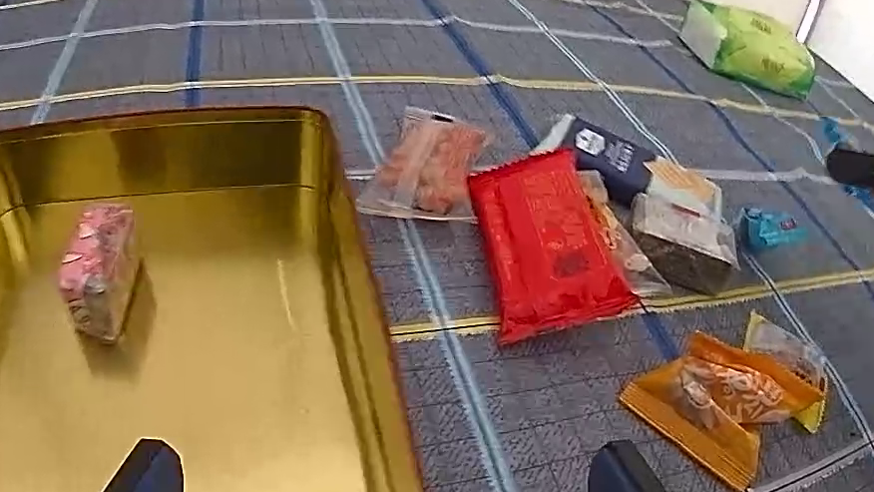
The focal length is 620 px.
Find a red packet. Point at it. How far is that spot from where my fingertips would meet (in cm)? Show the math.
Where the fingertips would meet: at (386, 444), depth ≈ 13.1 cm
Red packet: at (547, 246), depth ≈ 27.5 cm
Ahead = object depth - fingertip depth = 27.5 - 13.1 = 14.4 cm
Right of the fingertips ≈ 7.4 cm
Down from the fingertips ≈ -5.3 cm
Distance = √(ahead² + right² + down²) = √(14.4² + 7.4² + (-5.3)²) = 17.0 cm
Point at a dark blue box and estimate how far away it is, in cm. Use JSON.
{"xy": [607, 151], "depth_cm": 35.6}
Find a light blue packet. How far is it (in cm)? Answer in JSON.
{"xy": [771, 228], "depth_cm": 30.4}
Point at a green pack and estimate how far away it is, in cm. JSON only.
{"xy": [751, 51], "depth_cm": 50.9}
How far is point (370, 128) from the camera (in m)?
0.367
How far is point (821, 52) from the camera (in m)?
0.930
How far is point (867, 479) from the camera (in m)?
0.224
